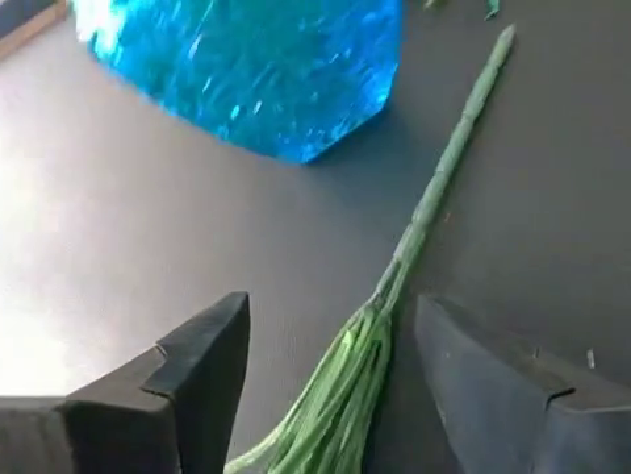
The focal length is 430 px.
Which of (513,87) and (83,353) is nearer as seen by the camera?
(513,87)

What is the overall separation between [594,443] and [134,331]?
0.556 ft

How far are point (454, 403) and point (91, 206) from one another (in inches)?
7.69

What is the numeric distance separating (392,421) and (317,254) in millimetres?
62

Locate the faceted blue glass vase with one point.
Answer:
(253, 66)

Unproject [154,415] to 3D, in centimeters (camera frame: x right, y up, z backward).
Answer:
(-2.0, -2.2, -5.0)

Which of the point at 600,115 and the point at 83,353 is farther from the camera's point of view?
the point at 83,353

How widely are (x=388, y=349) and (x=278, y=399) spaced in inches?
1.71

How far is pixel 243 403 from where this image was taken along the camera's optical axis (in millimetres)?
153

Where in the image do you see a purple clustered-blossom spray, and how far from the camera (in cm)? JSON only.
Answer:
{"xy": [396, 285], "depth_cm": 14.4}

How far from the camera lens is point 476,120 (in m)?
0.154

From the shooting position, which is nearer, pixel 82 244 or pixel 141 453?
pixel 141 453

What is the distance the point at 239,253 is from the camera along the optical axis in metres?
0.172

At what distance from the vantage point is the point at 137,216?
19.8cm

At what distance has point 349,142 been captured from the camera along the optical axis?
0.170m

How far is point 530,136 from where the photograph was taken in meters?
0.144

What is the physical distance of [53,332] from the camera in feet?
0.644

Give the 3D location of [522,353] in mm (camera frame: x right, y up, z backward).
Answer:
(35, -20, -73)

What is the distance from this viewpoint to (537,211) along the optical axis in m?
0.137
